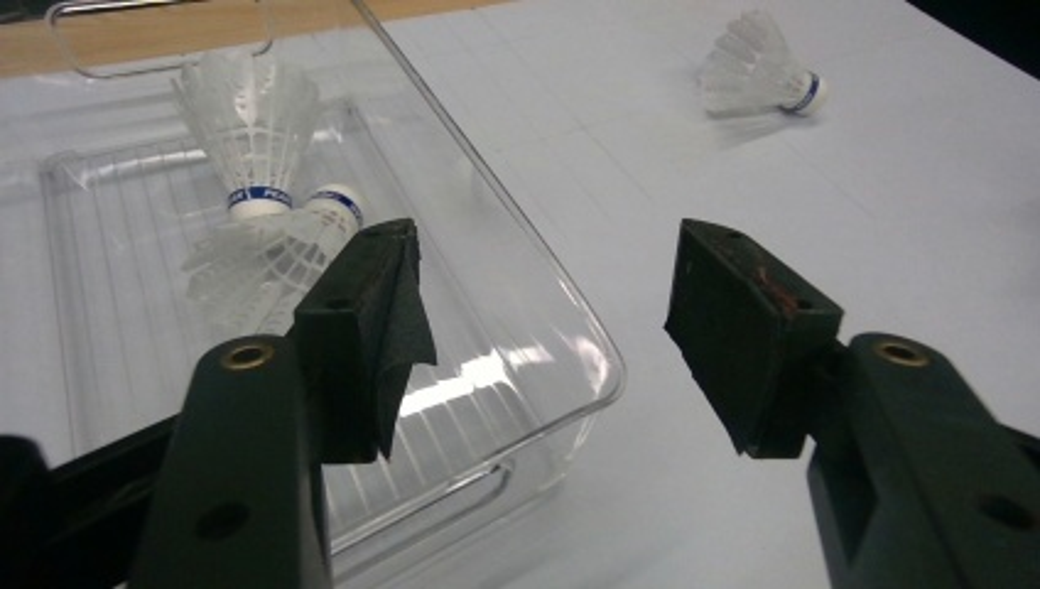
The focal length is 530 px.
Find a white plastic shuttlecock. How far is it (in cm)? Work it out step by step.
Position in the image: (258, 263)
Endpoints: (210, 318), (342, 186)
Span in pixels = √((342 - 210)² + (318 - 186)²) = 187 px
Real span ≈ 7.6 cm
Distance from the camera = focal length · real span / span in pixels = 530 · 7.6 / 187 = 21.5 cm
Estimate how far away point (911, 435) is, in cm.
6.0
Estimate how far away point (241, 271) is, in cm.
21.7
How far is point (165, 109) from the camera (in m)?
0.294
